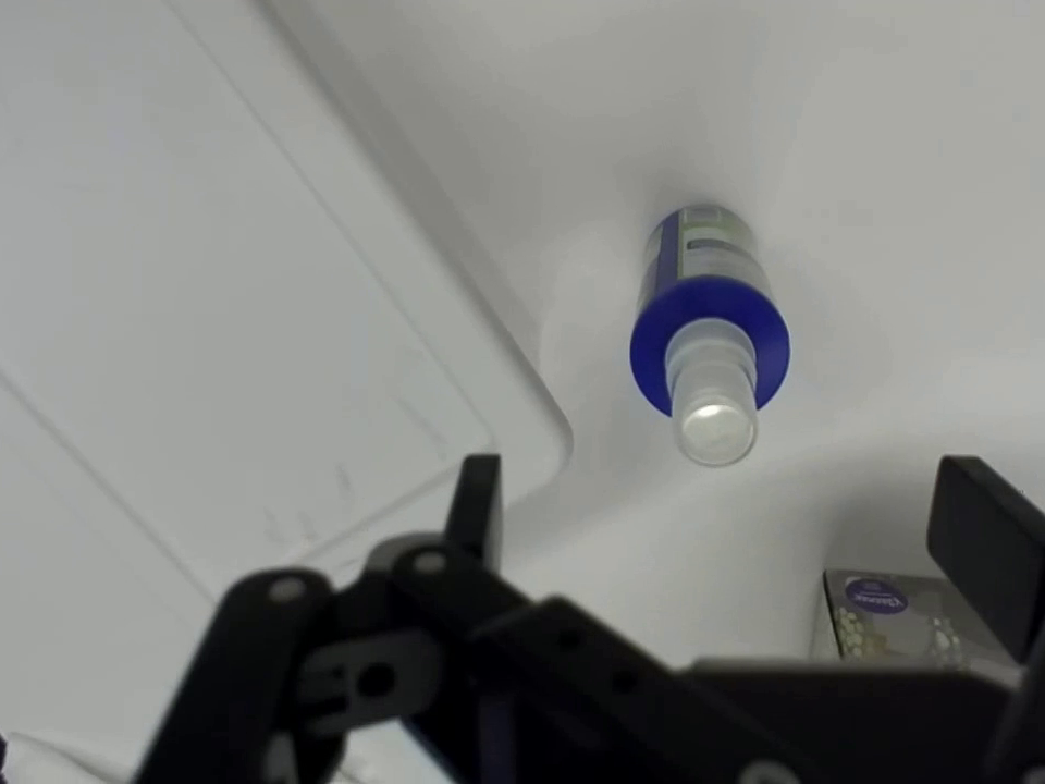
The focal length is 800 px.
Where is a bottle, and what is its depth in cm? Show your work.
Position in the image: (712, 341)
Opposite edges: (631, 364), (776, 310)
Apparent size = √((776 − 631)² + (364 − 310)²) = 155 px
Physical size ≈ 4.9 cm
Depth = focal length × physical size / apparent size = 800 × 4.9 / 155 = 25.3 cm
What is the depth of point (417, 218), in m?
0.278
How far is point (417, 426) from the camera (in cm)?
30.7
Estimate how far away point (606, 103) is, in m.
0.360
